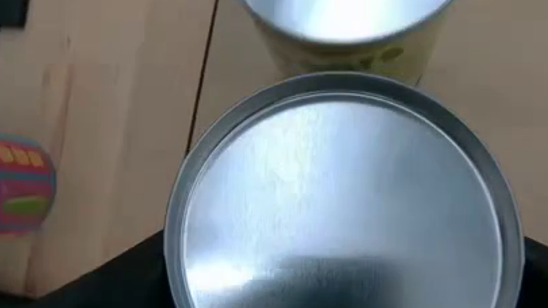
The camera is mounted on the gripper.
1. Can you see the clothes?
No
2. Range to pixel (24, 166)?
Pixel (24, 166) sits 0.254 m from the camera.
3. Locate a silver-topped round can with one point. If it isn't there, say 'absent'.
(343, 241)
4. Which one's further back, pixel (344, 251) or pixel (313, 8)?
Between pixel (344, 251) and pixel (313, 8), the object deeper in the scene is pixel (313, 8).
